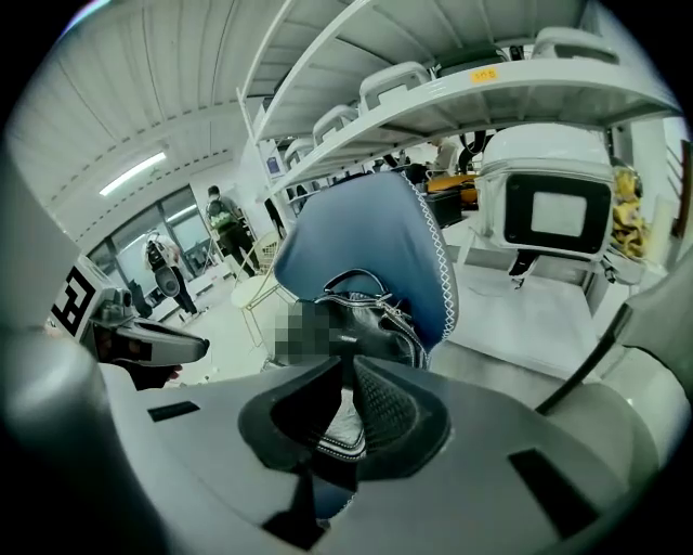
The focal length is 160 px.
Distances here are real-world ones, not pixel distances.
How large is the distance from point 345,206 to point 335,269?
141 millimetres

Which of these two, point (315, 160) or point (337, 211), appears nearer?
point (337, 211)

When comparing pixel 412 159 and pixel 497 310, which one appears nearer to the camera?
pixel 497 310

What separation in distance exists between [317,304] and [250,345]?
1.40 metres

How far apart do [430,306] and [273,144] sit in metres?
5.36

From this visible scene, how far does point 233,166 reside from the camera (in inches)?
127.44

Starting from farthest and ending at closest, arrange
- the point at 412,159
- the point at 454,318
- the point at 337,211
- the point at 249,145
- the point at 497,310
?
the point at 249,145 → the point at 412,159 → the point at 497,310 → the point at 337,211 → the point at 454,318

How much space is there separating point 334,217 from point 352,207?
0.05 m

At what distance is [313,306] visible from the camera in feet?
0.99

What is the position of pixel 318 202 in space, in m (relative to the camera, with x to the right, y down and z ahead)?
(-0.066, -0.178, 0.363)

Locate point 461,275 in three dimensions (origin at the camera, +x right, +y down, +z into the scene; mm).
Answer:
(362, -6, 455)

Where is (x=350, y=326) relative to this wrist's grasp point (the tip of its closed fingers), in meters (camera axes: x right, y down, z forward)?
(0.013, 0.031, 0.167)

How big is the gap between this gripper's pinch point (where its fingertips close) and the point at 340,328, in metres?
0.17

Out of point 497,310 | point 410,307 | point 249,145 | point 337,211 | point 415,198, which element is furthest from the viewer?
point 249,145

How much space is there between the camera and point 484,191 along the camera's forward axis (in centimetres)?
27.4

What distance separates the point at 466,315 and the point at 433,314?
664 millimetres

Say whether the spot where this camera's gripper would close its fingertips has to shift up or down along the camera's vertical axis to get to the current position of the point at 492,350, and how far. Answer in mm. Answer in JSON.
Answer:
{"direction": "down", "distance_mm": 246}

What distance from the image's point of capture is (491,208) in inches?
10.73

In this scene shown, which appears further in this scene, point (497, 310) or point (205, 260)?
point (205, 260)

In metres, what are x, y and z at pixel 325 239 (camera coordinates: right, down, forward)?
(-0.050, -0.089, 0.368)

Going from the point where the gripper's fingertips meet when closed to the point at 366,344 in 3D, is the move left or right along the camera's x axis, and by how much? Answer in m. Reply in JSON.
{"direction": "right", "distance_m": 0.040}

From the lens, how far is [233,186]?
3419mm

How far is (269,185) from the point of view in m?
1.16

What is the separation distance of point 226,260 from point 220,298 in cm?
118.4

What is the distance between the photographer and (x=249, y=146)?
294.8 cm

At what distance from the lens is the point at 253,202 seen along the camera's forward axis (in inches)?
149.05

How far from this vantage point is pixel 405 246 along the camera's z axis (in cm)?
24.1
